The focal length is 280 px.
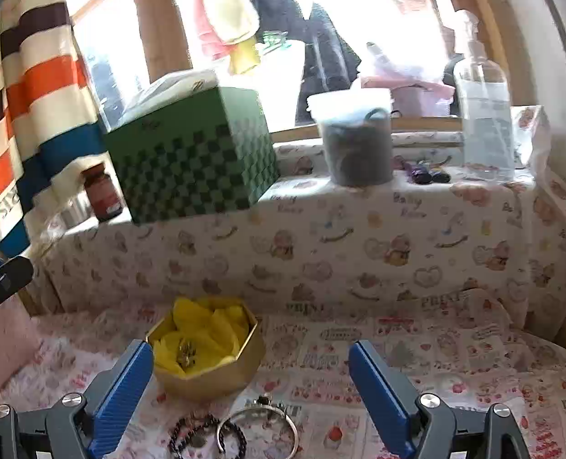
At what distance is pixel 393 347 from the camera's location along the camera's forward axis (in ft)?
0.809

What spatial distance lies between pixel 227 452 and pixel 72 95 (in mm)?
532

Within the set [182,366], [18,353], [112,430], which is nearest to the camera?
[112,430]

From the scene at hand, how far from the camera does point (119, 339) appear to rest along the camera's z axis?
333 millimetres

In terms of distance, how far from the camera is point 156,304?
389mm

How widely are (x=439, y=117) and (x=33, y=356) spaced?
0.787m

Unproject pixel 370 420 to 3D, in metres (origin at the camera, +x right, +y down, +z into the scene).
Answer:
(0.076, 0.149, 0.179)

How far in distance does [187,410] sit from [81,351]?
0.729ft

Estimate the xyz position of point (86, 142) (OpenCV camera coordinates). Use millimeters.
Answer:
(-322, -162, 371)

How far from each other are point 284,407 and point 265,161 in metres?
0.278

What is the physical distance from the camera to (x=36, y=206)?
335mm

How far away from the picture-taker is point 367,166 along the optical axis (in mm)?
288

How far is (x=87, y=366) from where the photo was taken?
0.266m

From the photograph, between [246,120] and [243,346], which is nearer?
[243,346]

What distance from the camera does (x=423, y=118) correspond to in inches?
14.55

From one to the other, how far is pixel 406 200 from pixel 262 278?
0.200 meters

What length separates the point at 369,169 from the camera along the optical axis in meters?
0.289

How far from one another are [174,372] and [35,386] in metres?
0.264

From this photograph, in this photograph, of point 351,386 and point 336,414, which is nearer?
point 336,414

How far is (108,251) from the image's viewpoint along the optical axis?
0.411 m

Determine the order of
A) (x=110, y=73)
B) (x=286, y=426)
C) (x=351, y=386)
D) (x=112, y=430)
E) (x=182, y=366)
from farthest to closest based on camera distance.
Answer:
(x=110, y=73) → (x=182, y=366) → (x=351, y=386) → (x=286, y=426) → (x=112, y=430)

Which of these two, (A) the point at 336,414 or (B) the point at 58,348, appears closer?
(A) the point at 336,414

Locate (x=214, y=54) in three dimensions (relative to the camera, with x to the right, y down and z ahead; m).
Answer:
(-0.168, -0.485, 0.640)
